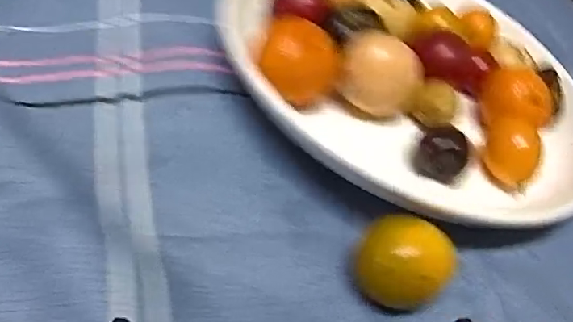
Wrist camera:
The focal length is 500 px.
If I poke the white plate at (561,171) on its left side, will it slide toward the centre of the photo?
no
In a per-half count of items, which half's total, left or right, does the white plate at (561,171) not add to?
left
